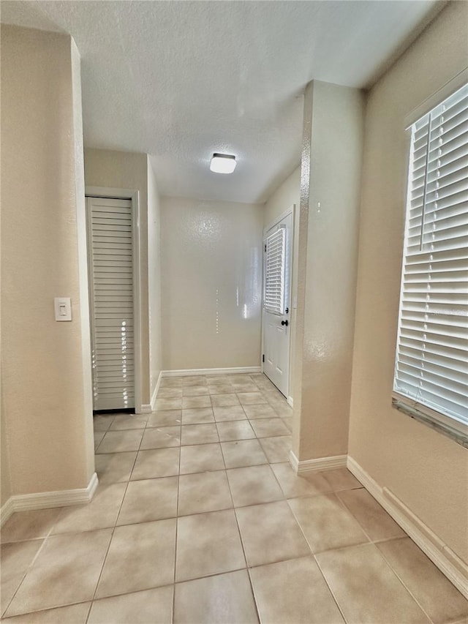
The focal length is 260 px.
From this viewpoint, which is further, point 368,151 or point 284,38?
point 368,151

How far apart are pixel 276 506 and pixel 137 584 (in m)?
0.77

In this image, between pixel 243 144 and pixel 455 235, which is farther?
pixel 243 144

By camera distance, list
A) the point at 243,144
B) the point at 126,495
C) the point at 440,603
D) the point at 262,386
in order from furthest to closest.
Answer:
the point at 262,386
the point at 243,144
the point at 126,495
the point at 440,603

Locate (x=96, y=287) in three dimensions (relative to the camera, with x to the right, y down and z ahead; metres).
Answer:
(-1.32, -0.23, 2.48)

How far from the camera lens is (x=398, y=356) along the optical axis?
140cm

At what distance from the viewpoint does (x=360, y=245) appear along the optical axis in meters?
1.71

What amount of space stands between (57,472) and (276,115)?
8.92 feet

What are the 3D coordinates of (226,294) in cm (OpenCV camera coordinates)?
(-11, -25, 370)

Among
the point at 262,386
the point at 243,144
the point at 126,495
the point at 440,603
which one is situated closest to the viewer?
the point at 440,603

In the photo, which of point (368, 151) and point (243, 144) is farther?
point (243, 144)

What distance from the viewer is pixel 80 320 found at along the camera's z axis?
1.44m

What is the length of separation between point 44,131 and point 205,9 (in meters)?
0.97

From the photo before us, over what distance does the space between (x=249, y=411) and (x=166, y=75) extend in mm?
2743

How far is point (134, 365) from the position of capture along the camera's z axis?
2559 mm

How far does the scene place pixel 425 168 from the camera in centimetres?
125

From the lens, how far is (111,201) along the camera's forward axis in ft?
7.95

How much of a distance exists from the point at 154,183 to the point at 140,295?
52.4 inches

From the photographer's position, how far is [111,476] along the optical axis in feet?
5.71

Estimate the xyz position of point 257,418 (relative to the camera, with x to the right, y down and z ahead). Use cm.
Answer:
(23, 104, 254)

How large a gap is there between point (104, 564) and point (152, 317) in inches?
79.3

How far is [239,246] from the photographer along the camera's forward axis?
12.0 ft

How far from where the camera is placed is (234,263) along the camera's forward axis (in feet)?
12.0
